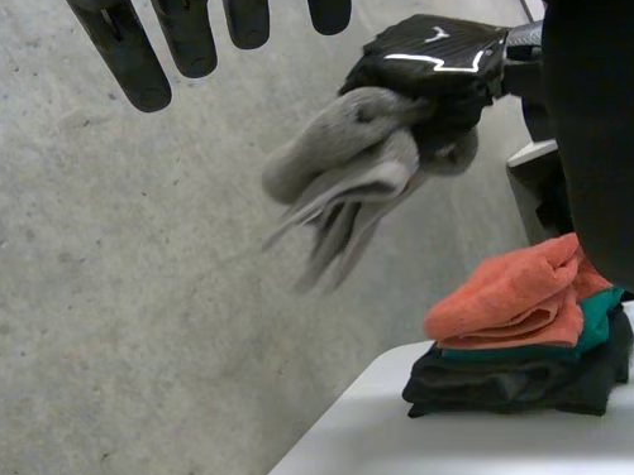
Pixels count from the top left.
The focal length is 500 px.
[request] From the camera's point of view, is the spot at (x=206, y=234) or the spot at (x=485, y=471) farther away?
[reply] spot at (x=206, y=234)
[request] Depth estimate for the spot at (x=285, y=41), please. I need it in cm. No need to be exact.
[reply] 104
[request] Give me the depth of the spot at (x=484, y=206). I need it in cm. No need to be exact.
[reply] 147
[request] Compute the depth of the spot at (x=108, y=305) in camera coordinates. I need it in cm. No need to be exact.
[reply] 65
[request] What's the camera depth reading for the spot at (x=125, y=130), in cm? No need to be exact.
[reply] 74
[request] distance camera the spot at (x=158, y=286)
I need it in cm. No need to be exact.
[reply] 70
